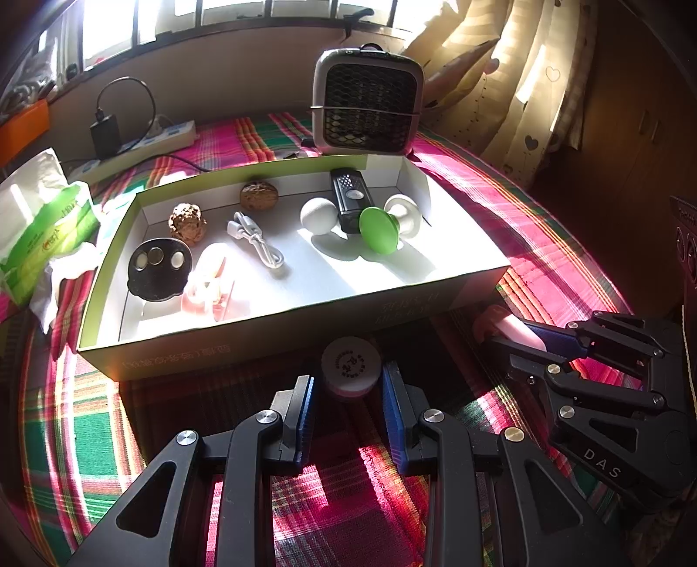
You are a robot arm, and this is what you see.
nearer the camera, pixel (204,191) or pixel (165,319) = Pixel (165,319)
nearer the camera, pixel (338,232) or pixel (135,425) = Pixel (135,425)
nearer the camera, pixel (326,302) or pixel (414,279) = Pixel (326,302)
